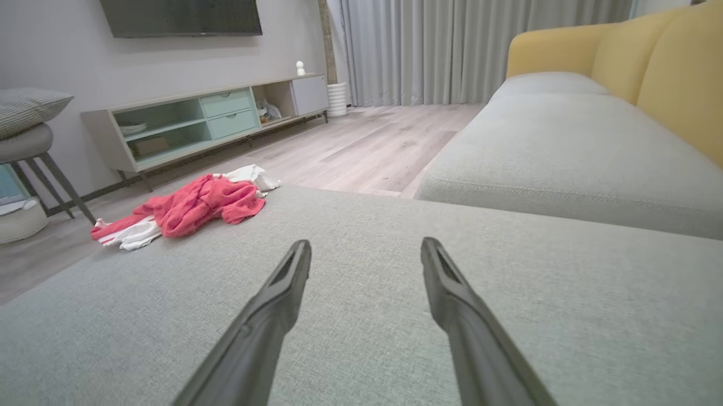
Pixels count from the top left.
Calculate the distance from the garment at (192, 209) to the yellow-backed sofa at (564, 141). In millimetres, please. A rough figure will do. 721 mm
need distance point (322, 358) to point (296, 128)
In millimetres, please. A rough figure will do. 3088 mm
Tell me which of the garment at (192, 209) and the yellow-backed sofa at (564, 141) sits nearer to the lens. The garment
